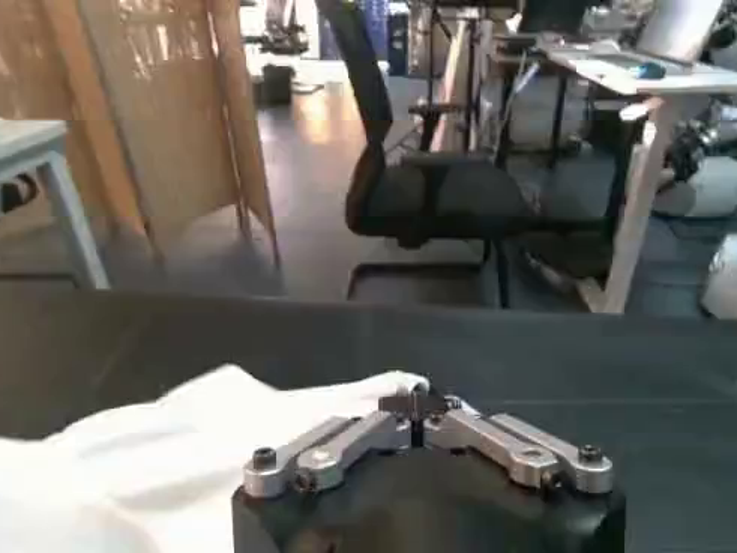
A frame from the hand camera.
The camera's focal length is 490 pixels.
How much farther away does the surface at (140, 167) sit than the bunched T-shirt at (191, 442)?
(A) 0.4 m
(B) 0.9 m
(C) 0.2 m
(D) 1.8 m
(D) 1.8 m

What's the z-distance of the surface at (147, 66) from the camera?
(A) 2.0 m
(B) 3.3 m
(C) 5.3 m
(A) 2.0 m

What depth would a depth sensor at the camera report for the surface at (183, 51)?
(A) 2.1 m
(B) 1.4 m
(A) 2.1 m

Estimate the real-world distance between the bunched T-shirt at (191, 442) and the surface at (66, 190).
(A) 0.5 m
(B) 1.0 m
(B) 1.0 m

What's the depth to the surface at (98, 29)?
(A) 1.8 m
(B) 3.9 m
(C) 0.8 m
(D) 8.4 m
(A) 1.8 m

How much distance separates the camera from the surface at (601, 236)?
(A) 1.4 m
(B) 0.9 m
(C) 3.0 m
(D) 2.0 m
(D) 2.0 m

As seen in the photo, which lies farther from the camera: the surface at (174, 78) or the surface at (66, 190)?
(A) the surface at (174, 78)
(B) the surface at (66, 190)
(A) the surface at (174, 78)

